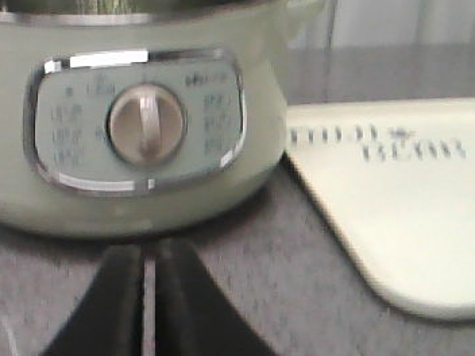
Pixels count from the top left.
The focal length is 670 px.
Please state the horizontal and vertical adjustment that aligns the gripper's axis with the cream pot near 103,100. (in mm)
left by 17 and down by 42
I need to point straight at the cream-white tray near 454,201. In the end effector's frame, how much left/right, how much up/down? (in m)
right by 0.205 and down by 0.137
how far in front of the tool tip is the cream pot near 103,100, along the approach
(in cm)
21.4
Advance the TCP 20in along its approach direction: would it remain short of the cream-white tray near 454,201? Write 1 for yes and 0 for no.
0
